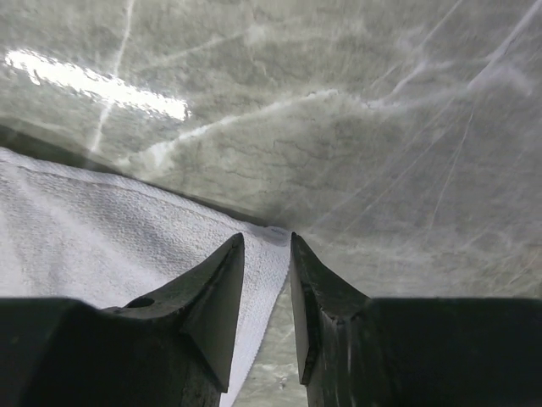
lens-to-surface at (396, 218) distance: 15.7 centimetres
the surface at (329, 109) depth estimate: 13.1 centimetres
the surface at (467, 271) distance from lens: 17.3 centimetres
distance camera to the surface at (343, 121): 13.4 centimetres
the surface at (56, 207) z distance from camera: 16.2 centimetres
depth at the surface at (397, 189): 14.9 centimetres
